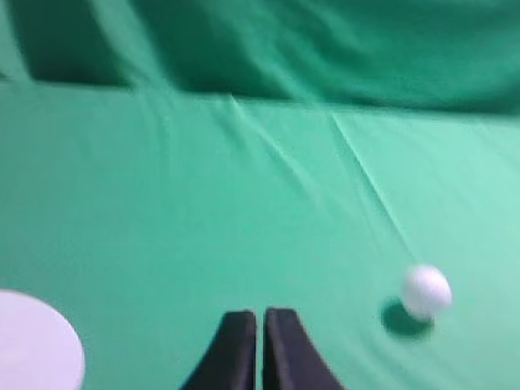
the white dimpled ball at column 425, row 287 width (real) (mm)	40
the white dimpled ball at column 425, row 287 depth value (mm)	488
